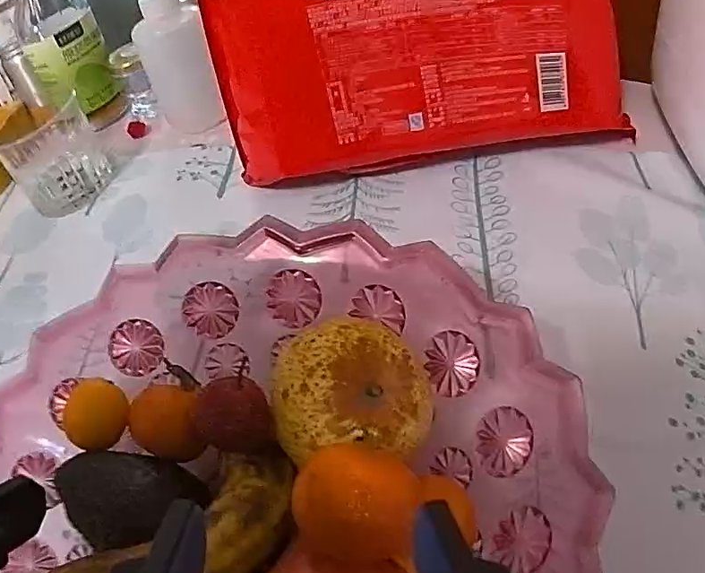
The distance from the camera to the point at (x=120, y=5) is 431 mm.
Along the camera's viewing axis, the point at (x=467, y=177) is 379 mm out.
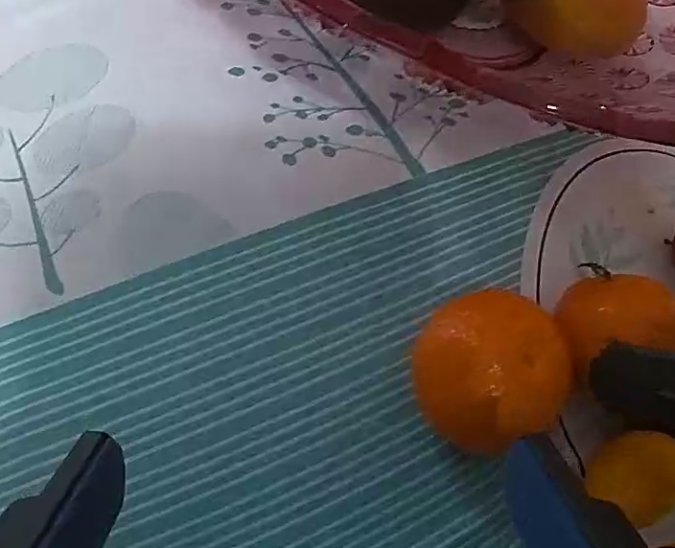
The distance from the camera to the point at (x=402, y=216) is 200 mm.
Along the camera's viewing axis, the point at (x=594, y=325) is 159 mm out.
